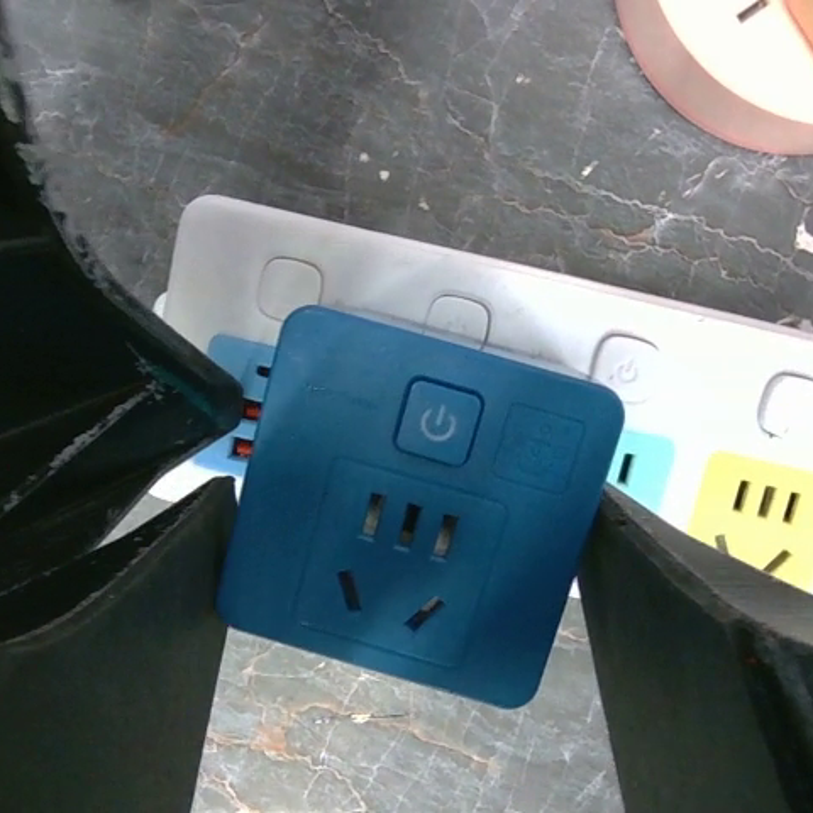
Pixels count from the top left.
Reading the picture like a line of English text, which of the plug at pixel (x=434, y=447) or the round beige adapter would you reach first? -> the plug
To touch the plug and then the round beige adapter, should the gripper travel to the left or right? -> right
